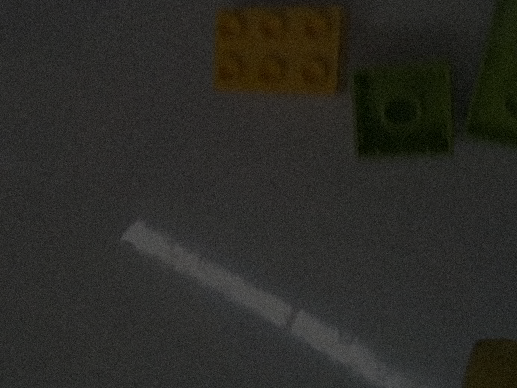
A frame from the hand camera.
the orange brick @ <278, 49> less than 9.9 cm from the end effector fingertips no
